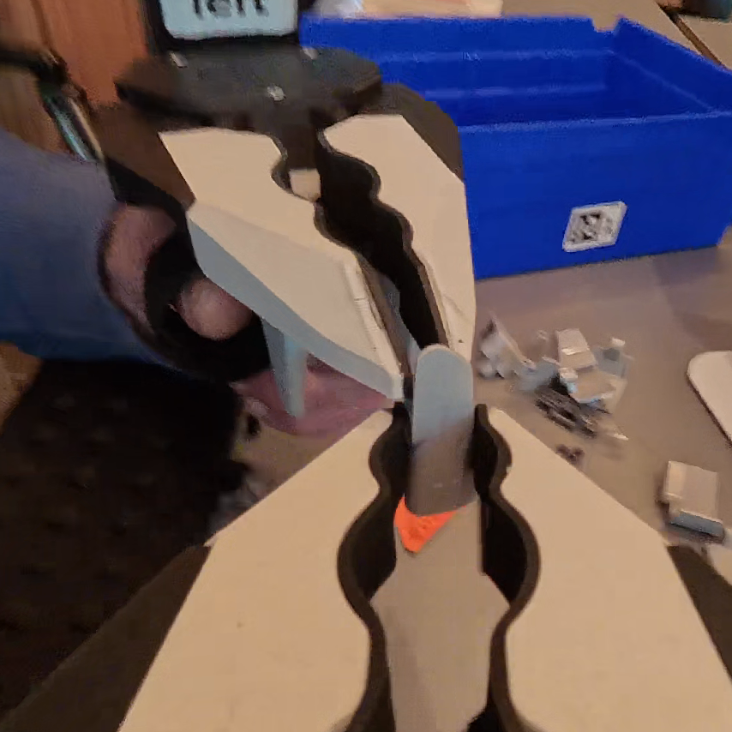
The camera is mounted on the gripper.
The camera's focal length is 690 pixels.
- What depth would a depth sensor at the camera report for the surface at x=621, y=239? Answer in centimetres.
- about 48.9 cm
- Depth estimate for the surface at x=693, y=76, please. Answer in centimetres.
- about 54.4 cm
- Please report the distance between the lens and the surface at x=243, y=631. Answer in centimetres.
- about 7.8 cm
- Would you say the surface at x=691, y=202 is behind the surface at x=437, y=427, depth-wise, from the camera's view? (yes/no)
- yes
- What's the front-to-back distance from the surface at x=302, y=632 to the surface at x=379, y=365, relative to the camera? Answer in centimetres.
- about 4.9 cm
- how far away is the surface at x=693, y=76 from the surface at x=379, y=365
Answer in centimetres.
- about 53.1 cm
